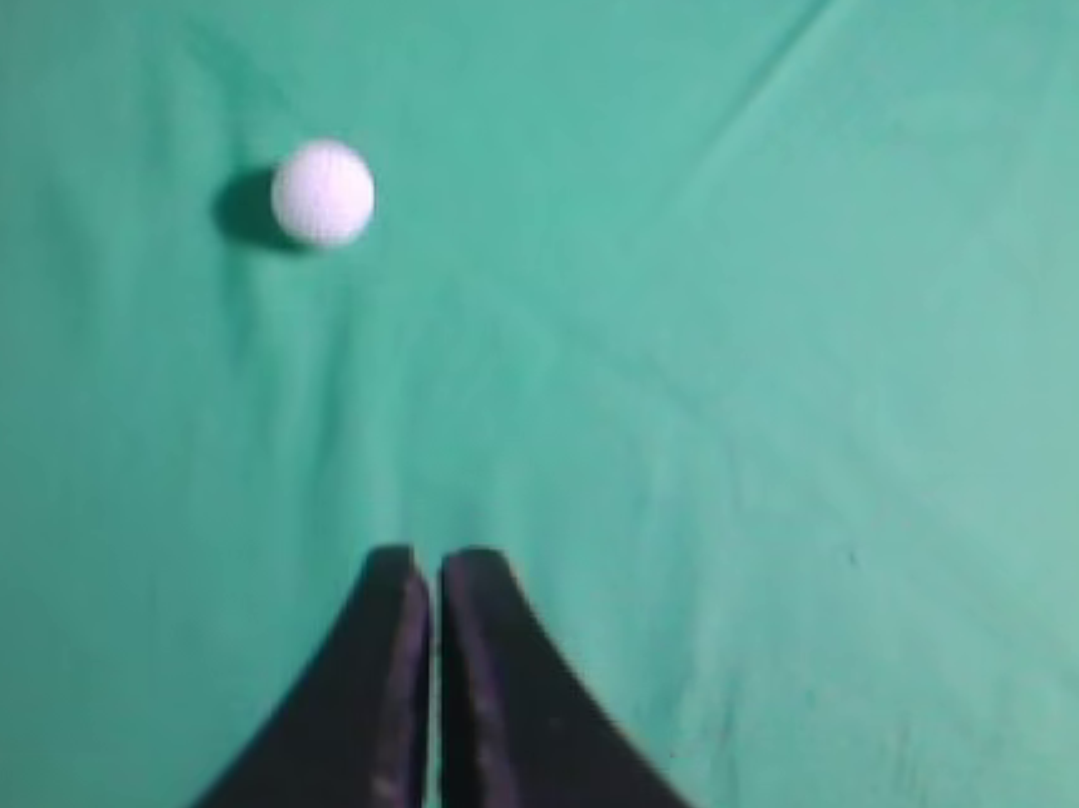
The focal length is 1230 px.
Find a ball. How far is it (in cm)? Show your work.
Position in the image: (319, 184)
Edges: (322, 141), (322, 247)
Size in the image = 247 − 141 = 106 px
True size ≈ 4.2 cm
Depth = focal length × true size / size in the image = 1230 × 4.2 / 106 = 48.7 cm
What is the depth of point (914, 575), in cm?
45.7
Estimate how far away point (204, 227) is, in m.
0.508
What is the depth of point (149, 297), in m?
0.497
